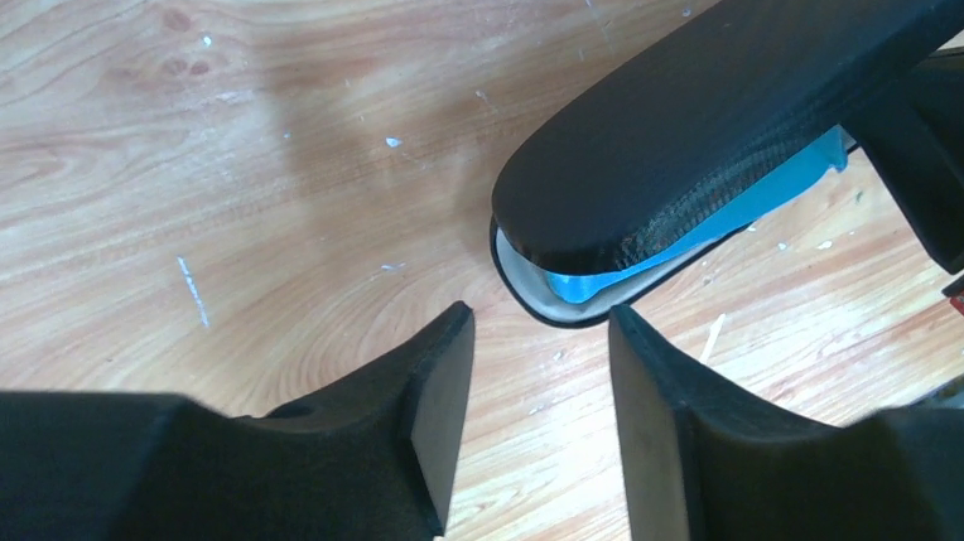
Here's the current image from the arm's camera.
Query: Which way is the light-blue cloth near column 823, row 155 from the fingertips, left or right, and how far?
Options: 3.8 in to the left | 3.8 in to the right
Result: 3.8 in to the right
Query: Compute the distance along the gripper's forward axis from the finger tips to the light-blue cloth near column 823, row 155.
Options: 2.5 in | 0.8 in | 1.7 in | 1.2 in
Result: 2.5 in
